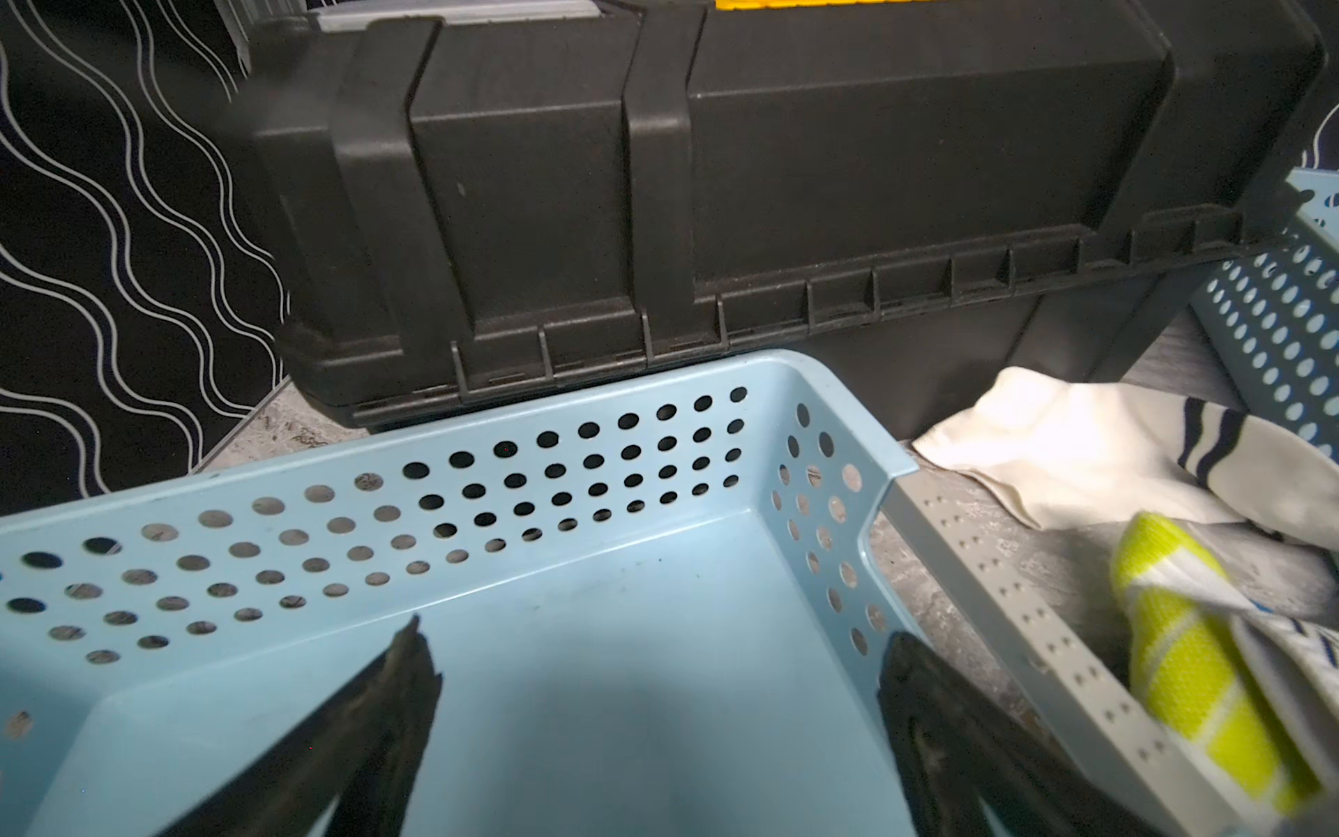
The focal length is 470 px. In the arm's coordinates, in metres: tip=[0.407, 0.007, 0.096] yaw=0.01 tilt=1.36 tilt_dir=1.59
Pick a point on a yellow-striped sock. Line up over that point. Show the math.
Yellow-striped sock: at (1188, 653)
Spot straight below the gripper: (662, 790)
Error right in the image ≈ 0.166 m
Error up in the image ≈ 0.025 m
Image right, in the arm's axes = (cos(yaw), sin(yaw)) = (cos(0.01), sin(0.01)) = (1.000, 0.010)
Image up, in the arm's axes = (-sin(yaw), cos(yaw)) = (-0.010, 1.000)
Move = error right · image right + error up · image up = 0.166 · (1.000, 0.010) + 0.025 · (-0.010, 1.000) = (0.166, 0.027) m
Goal = tip + move = (0.407, 0.007) + (0.166, 0.027) = (0.573, 0.034) m
Length of the move = √(0.166² + 0.027²) = 0.168 m
Lined up before the move (within 0.02 m)? 0.168 ≥ 0.02, so no
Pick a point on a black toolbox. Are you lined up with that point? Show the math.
Black toolbox: at (796, 181)
Spot straight below the gripper: (662, 790)
Error right in the image ≈ 0.041 m
Error up in the image ≈ 0.106 m
Image right, in the arm's axes = (cos(yaw), sin(yaw)) = (cos(0.01), sin(0.01)) = (1.000, 0.010)
Image up, in the arm's axes = (-sin(yaw), cos(yaw)) = (-0.010, 1.000)
Move = error right · image right + error up · image up = 0.041 · (1.000, 0.010) + 0.106 · (-0.010, 1.000) = (0.040, 0.106) m
Goal = tip + move = (0.407, 0.007) + (0.040, 0.106) = (0.447, 0.113) m
Length of the move = √(0.040² + 0.106²) = 0.113 m
Lined up (within 0.02 m)? 0.113 ≥ 0.02, so no
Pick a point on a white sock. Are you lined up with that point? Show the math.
White sock: at (1087, 448)
Spot straight below the gripper: (662, 790)
Error right in the image ≈ 0.217 m
Error up in the image ≈ 0.128 m
Image right, in the arm's axes = (cos(yaw), sin(yaw)) = (cos(0.01), sin(0.01)) = (1.000, 0.010)
Image up, in the arm's axes = (-sin(yaw), cos(yaw)) = (-0.010, 1.000)
Move = error right · image right + error up · image up = 0.217 · (1.000, 0.010) + 0.128 · (-0.010, 1.000) = (0.216, 0.130) m
Goal = tip + move = (0.407, 0.007) + (0.216, 0.130) = (0.623, 0.137) m
Length of the move = √(0.216² + 0.130²) = 0.252 m
Lined up (within 0.02 m)? 0.252 ≥ 0.02, so no
